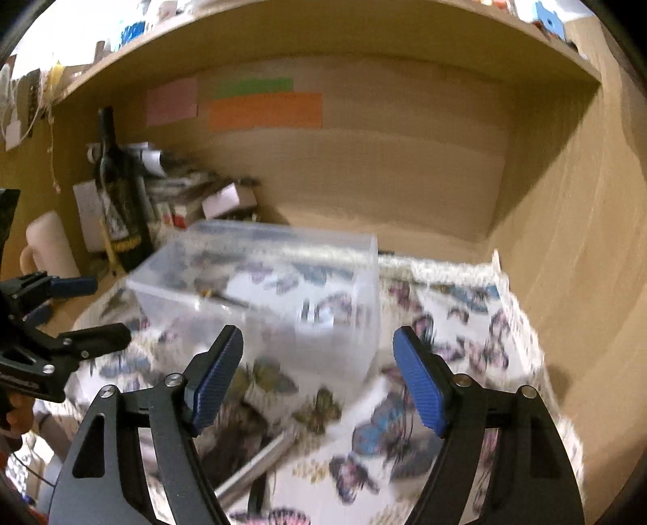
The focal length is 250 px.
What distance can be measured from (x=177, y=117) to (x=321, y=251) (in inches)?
15.69

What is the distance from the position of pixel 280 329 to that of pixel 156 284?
17.8 cm

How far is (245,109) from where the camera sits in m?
0.356

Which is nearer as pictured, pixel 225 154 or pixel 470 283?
pixel 470 283

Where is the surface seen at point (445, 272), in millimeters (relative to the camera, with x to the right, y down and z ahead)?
(200, 8, 356)

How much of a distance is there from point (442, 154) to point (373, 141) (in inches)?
4.56

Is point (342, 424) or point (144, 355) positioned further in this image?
point (144, 355)

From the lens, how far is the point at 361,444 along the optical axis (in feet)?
0.549

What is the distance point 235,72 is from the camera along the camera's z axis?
0.317 metres

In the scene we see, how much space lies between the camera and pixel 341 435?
0.175 meters

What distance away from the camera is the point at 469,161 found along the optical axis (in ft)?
1.071

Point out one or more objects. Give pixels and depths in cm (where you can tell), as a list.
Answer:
- clear bin (259, 299)
- slim silver metal cylinder (259, 464): 14.4 cm
- butterfly-print tablecloth (464, 347): 24.7 cm

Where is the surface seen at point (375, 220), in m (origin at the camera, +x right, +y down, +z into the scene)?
(0.102, -0.083, 0.425)

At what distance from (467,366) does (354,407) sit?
0.137 metres

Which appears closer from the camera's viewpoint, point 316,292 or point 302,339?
point 302,339

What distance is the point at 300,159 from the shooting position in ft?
1.288

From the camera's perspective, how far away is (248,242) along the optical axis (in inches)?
14.81

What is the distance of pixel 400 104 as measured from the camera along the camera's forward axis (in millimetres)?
309
